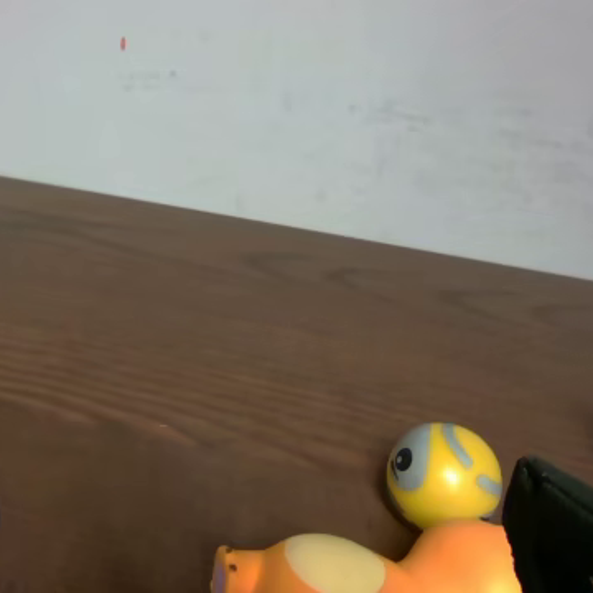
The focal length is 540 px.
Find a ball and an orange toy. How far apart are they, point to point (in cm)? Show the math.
Ball: pixel (442, 468), depth ≈ 26.4 cm
Orange toy: pixel (460, 560), depth ≈ 21.3 cm
Gap across the image ≈ 2.4 cm
Depth gap = 26.4 − 21.3 = 5.1 cm
Total distance = √(gap across the image² + depth gap²) = √(2.4² + 5.1²) = 5.6 cm
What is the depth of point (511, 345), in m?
0.466
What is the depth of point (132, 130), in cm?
59.0
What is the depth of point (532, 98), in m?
0.516
